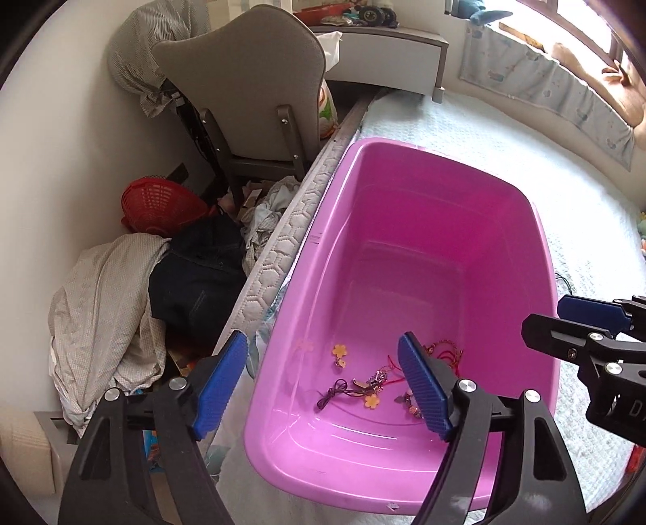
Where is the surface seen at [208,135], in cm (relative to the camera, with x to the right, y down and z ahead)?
(-35.7, -41.8, 62.8)

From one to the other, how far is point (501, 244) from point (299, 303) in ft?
0.96

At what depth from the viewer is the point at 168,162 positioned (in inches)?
34.63

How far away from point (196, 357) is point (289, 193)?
0.50 metres

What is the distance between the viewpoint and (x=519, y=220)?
0.24 metres

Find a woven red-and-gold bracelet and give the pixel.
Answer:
(444,347)

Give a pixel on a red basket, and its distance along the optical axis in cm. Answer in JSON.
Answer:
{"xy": [158, 206], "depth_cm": 63.7}

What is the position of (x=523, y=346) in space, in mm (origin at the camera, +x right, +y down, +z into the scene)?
(212, 81, 190)

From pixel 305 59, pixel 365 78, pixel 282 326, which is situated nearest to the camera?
pixel 282 326

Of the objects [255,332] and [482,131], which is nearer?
[255,332]

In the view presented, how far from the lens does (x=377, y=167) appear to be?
28.3 centimetres

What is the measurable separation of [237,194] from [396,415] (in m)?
0.89

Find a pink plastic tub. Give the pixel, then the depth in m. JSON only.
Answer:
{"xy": [404, 146], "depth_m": 0.256}

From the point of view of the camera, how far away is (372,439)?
26.9 centimetres

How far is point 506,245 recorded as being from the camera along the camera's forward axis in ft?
0.87

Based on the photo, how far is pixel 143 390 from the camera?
510 mm

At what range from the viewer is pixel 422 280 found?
374 millimetres

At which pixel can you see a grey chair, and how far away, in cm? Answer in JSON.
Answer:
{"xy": [242, 81], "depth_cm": 42.3}

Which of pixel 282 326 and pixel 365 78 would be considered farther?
pixel 365 78

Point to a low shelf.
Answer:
(388,53)

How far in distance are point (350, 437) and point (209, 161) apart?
3.265 ft

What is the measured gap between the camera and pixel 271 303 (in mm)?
384
